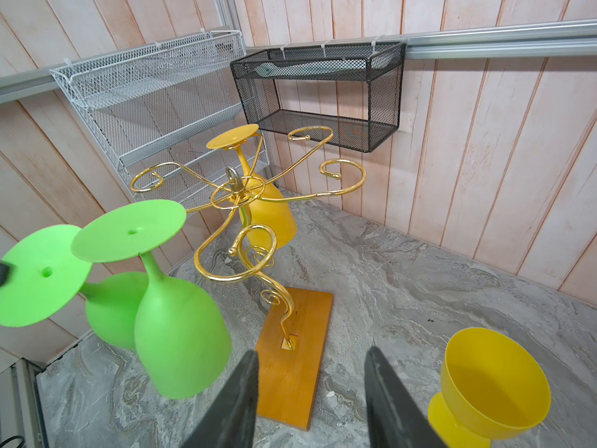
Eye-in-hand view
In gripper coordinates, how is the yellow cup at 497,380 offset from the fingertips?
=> right 21.0 cm, down 18.7 cm and forward 11.6 cm
